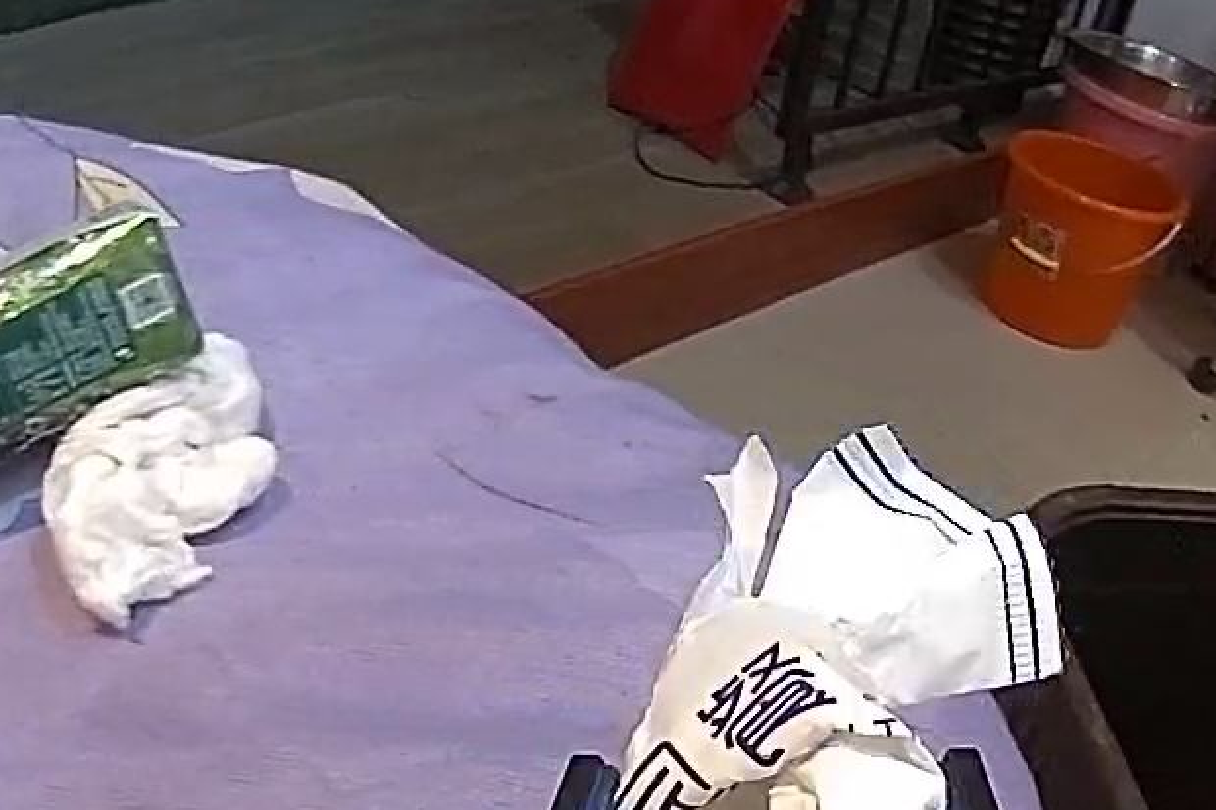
<question>Which way should the camera pan to bring the orange bucket located at (1087, 226) to the centre of the view, left or right?</question>
<answer>right</answer>
<question>Right or left: which direction should I push the orange bucket located at (1087, 226) to close its gap with the photo's centre line?</question>
<answer>left</answer>
<question>Which of the orange bucket located at (1087, 226) or the green packet located at (85, 314) would throw a shadow covering less area if both stood equally far from a single light?</question>
<answer>the green packet</answer>
<question>Which of the green packet located at (85, 314) or the orange bucket located at (1087, 226) would leave more free room in a box after being packed?</question>
<answer>the green packet</answer>
